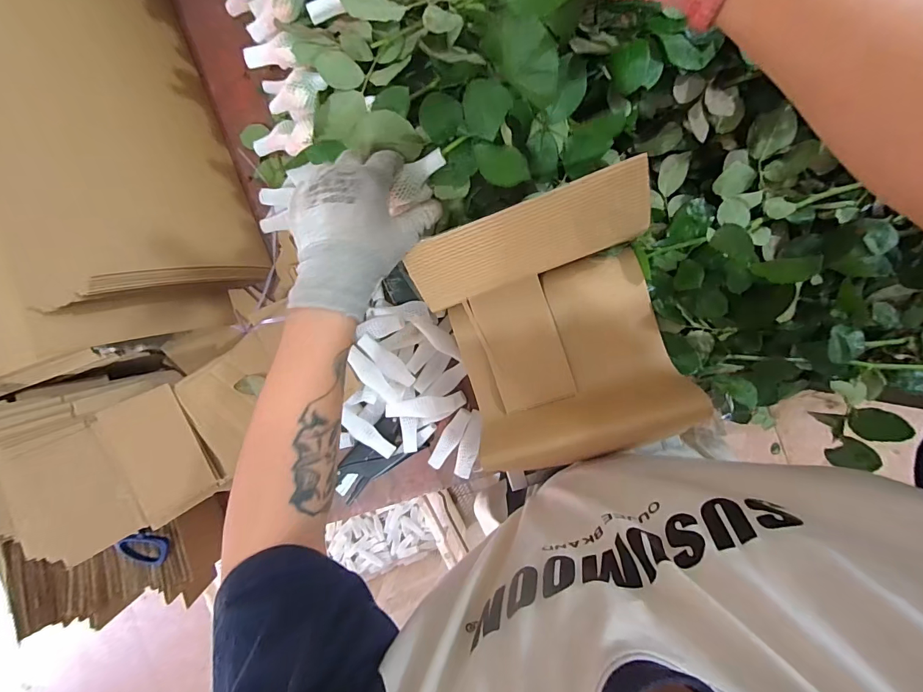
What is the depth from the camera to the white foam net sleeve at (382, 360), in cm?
53.7
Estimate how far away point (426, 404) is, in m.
0.533
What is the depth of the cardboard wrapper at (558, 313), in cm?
38.8
